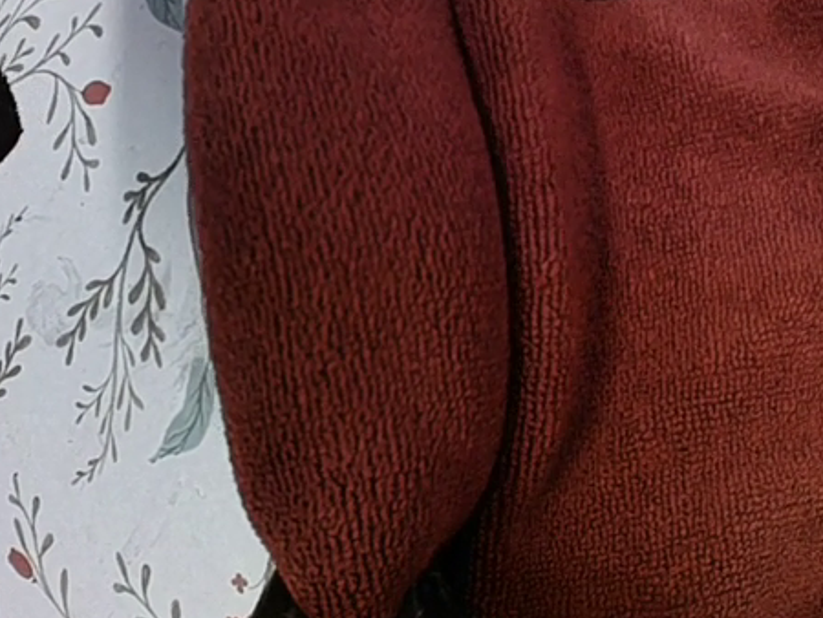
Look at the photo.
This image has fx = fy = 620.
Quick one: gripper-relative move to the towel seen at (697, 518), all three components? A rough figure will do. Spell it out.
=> Five centimetres right, two centimetres up and one centimetre back.
